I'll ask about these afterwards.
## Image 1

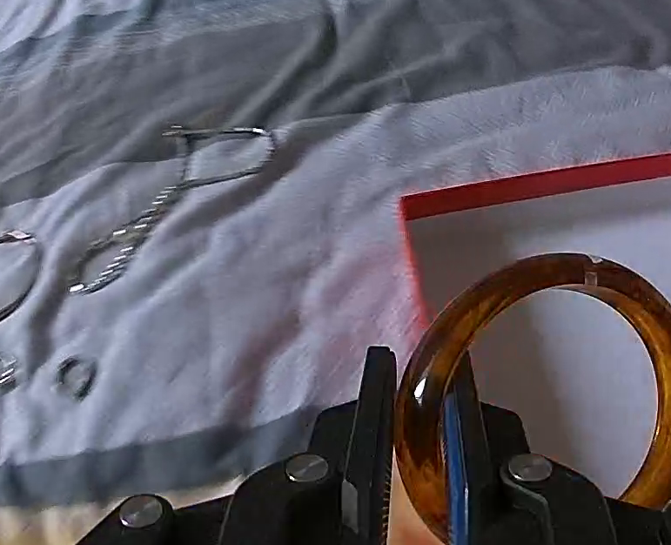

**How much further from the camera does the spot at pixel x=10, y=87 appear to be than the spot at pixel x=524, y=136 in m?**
roughly 0.120 m

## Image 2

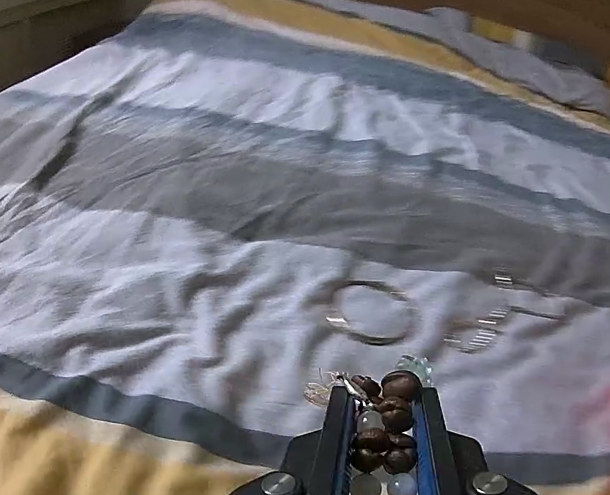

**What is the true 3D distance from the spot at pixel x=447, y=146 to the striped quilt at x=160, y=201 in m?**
roughly 0.447 m

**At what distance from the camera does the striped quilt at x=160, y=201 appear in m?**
roughly 0.403 m

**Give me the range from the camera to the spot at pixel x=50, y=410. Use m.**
roughly 0.221 m

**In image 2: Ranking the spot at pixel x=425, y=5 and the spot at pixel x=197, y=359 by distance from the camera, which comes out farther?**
the spot at pixel x=425, y=5

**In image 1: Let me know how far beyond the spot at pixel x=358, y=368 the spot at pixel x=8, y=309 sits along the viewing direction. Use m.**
roughly 0.040 m

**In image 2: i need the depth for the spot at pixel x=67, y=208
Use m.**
roughly 0.379 m

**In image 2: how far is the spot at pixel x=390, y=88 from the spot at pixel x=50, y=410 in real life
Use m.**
roughly 0.858 m

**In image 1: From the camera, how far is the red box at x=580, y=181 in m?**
roughly 0.236 m

